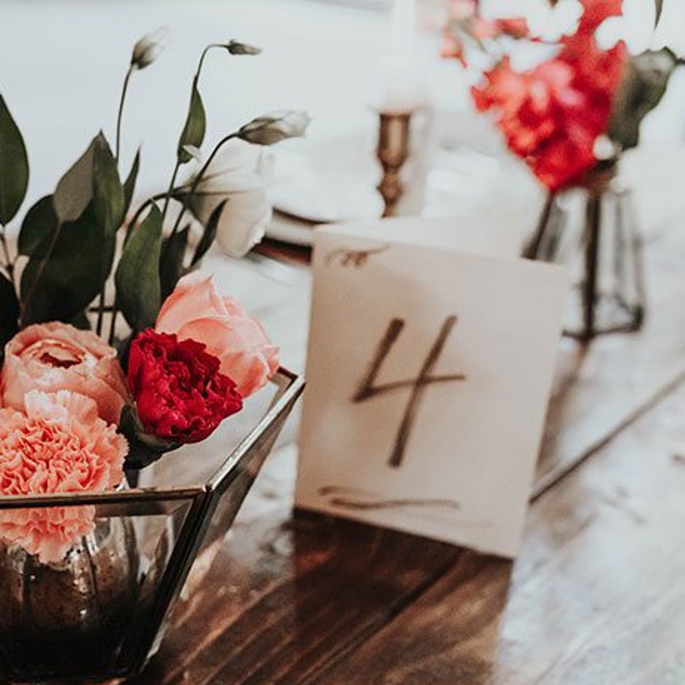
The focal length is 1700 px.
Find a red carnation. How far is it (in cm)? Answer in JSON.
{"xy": [178, 387], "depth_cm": 67.8}
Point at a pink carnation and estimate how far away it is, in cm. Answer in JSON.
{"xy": [43, 466], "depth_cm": 67.7}
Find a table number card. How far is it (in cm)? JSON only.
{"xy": [429, 378], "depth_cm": 85.9}
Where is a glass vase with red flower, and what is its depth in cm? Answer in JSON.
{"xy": [595, 251], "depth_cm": 112.5}
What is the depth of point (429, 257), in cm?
84.0
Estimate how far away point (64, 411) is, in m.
0.681
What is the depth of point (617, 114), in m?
1.035
